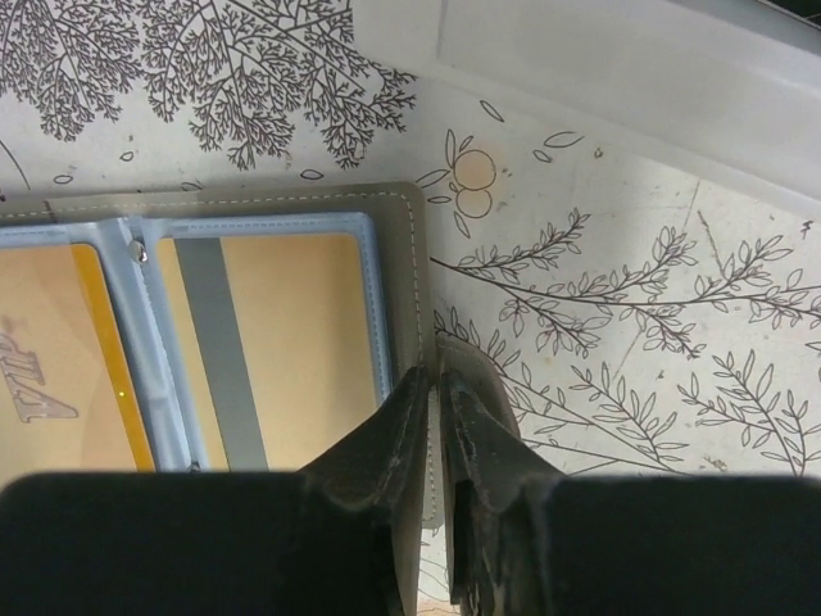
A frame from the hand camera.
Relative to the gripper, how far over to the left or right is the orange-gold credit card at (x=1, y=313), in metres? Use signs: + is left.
+0.126
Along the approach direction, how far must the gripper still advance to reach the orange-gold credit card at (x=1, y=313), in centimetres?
2.1
